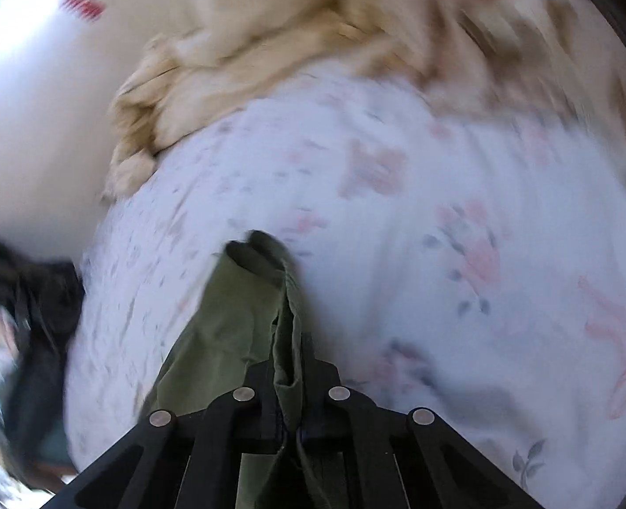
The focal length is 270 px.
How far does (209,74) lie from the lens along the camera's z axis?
46.5cm

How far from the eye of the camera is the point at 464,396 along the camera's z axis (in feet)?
0.333

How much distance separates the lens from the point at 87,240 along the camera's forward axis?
1.145m

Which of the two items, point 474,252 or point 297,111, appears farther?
point 297,111

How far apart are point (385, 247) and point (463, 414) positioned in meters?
0.104

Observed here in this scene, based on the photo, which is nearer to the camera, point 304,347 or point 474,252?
point 304,347

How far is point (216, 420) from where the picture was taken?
0.199ft

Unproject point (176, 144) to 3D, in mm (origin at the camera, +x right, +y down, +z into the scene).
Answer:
(-379, -320, 658)

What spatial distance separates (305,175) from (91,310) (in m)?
0.831

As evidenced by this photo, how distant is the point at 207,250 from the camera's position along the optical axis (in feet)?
0.979

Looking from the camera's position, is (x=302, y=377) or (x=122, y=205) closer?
(x=302, y=377)

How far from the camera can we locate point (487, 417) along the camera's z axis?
0.296 ft

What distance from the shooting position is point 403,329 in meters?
0.134

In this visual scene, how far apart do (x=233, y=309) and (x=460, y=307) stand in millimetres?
142

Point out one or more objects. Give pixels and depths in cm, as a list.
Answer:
- rumpled beige blanket (259,46): 33.4 cm
- pants (233,314): 17.7 cm
- sheet (435,266): 13.7 cm

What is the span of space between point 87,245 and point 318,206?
1.585 meters

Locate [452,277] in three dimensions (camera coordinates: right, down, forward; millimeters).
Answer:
(74, 11, 129)

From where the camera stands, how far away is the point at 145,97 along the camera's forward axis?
1.932 feet
